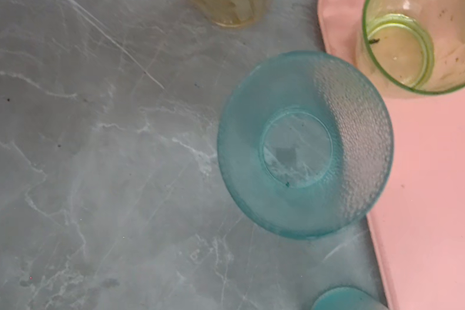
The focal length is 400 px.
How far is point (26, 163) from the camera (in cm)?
29.5
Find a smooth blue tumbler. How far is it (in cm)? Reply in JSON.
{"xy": [305, 133], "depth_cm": 29.0}
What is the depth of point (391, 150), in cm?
17.8
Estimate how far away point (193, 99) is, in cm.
29.4
